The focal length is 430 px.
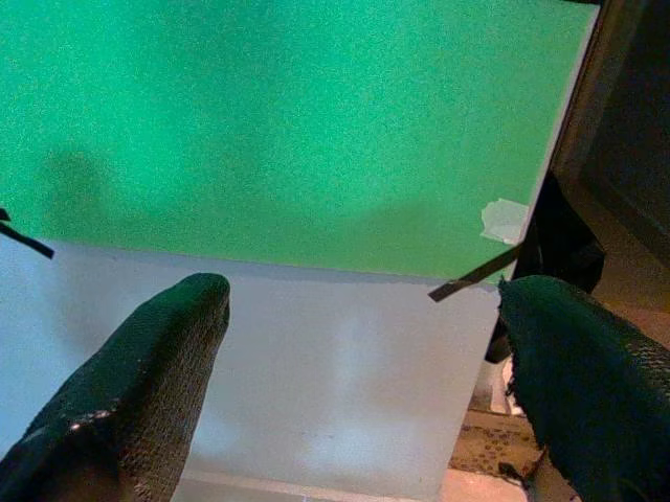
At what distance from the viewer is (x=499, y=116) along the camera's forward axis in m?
0.35

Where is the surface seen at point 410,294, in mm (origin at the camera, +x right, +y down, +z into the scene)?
(80, 51, 449)

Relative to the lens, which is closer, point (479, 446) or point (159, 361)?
point (159, 361)

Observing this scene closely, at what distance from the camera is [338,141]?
373 mm

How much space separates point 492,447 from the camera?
78.4 cm

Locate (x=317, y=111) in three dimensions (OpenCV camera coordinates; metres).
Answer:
(-0.015, -0.115, 0.362)

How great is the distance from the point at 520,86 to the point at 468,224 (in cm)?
12.6

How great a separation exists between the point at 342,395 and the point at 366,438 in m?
0.10

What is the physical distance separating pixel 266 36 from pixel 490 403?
68.7cm

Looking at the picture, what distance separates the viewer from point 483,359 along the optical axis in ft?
1.61

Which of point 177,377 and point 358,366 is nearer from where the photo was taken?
point 177,377

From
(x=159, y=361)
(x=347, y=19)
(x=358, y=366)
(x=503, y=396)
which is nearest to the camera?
(x=159, y=361)

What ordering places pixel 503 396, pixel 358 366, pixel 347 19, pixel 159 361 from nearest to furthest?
pixel 159 361, pixel 347 19, pixel 358 366, pixel 503 396

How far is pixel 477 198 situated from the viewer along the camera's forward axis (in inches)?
15.22

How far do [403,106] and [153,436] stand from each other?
0.33 m

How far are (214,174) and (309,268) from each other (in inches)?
5.27

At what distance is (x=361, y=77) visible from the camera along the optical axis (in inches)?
13.61

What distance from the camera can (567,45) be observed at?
320 millimetres

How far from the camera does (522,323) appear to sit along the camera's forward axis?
9.6cm

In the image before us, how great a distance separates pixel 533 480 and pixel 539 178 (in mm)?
673

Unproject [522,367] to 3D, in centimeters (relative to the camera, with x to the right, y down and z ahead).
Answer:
(4.2, 2.8, 9.6)

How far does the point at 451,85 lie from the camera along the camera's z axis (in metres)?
0.34
